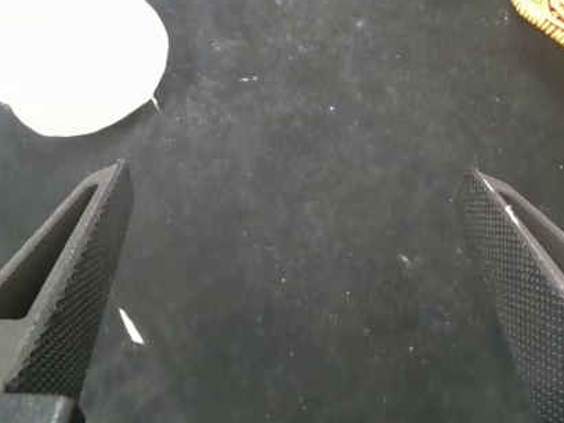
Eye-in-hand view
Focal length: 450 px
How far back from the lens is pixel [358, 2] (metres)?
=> The depth is 0.268 m.
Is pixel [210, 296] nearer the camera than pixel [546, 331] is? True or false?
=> False
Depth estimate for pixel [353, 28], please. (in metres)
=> 0.262 m.
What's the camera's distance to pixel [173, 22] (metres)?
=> I'd say 0.275 m.
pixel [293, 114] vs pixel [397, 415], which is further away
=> It's pixel [293, 114].
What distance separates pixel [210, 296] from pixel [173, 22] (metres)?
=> About 0.172 m apart.
